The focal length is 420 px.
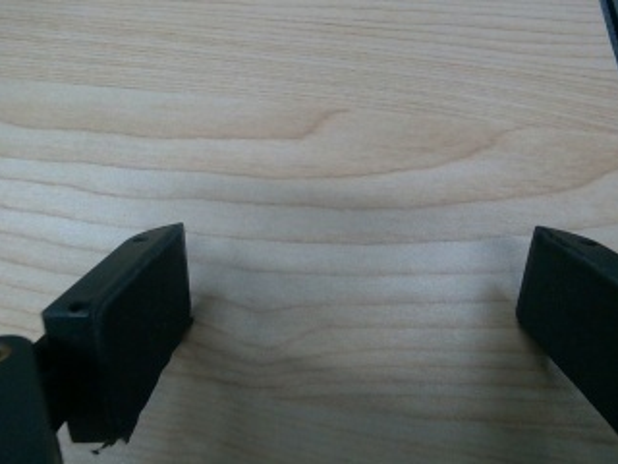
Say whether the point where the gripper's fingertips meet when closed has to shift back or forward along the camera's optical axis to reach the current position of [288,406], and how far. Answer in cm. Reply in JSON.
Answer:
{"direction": "back", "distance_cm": 1.9}

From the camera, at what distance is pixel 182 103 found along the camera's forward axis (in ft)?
0.442

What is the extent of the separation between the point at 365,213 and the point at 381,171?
0.049 feet

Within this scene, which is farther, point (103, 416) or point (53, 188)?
point (53, 188)

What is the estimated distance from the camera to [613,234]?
111 millimetres

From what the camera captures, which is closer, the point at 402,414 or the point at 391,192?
the point at 402,414

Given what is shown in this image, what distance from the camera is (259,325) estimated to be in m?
0.101

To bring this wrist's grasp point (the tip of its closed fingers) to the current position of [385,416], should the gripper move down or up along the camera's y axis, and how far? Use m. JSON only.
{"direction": "down", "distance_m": 0.034}

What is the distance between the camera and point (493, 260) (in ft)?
0.355

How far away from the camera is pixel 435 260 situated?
0.356ft

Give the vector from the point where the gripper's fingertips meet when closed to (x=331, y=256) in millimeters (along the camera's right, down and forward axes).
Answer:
(-4, 0, -3)

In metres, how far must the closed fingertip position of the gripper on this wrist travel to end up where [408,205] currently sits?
0.023

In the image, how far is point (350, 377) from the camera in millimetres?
95

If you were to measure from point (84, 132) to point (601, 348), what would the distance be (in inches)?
5.59

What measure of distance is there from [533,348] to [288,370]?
58 millimetres

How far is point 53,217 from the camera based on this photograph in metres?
0.116

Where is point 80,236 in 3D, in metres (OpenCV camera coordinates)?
(-0.062, 0.001, 0.113)

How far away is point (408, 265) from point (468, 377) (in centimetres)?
3.0

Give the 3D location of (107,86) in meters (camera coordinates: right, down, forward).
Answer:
(-0.067, -0.048, 0.139)

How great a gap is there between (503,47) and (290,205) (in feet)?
0.318

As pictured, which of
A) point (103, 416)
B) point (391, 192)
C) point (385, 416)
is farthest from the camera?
point (391, 192)

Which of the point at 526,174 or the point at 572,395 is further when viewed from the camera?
the point at 526,174

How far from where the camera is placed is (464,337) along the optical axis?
99 millimetres

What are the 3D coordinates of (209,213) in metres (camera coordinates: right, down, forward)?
(-0.027, -0.005, 0.116)

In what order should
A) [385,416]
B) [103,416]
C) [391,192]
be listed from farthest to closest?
[391,192]
[385,416]
[103,416]

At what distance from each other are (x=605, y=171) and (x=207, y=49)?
5.22 inches

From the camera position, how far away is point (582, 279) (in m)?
0.072
